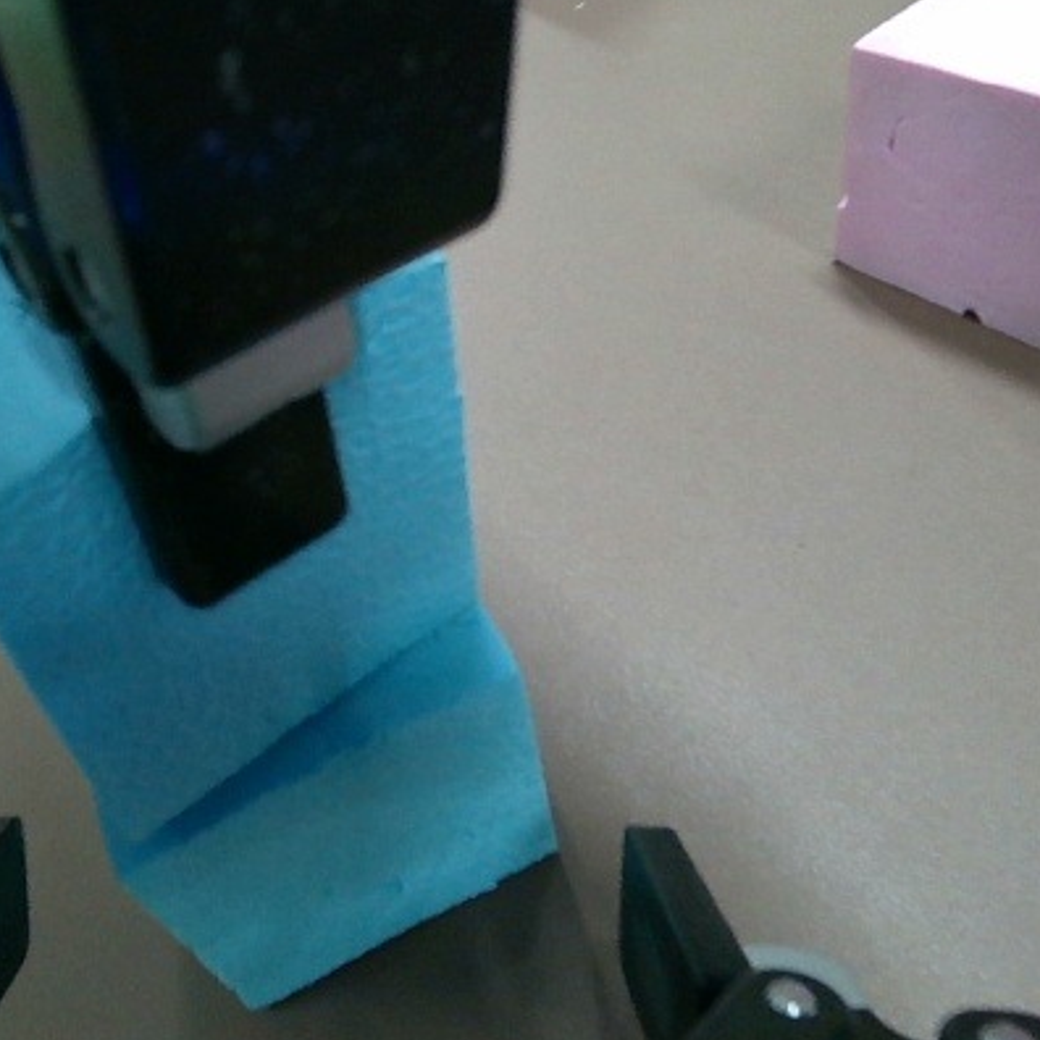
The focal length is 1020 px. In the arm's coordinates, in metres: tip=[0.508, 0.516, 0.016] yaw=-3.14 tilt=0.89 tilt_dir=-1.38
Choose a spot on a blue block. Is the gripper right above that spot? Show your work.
Blue block: at (187, 707)
Spot straight below the gripper: (333, 846)
Error right in the image: about -0.003 m
Error up in the image: about -0.005 m, ignoring height (the point only appears above the landing spot because of the viewpoint)
Image right, in the arm's axes = (cos(yaw), sin(yaw)) = (cos(-3.14), sin(-3.14)) = (-1.000, -0.002)
Image up, in the arm's axes = (-sin(yaw), cos(yaw)) = (0.002, -1.000)
Move = error right * image right + error up * image up = -0.003 * (-1.000, -0.002) + (-0.005) * (0.002, -1.000) = (0.003, 0.005) m
Goal = tip + move = (0.508, 0.516) + (0.003, 0.005) = (0.511, 0.521) m
Length of the move = sqrt(0.003^2 + 0.005^2) = 0.006 m
Lined up (within 0.02 m)? 0.006 < 0.02, so yes
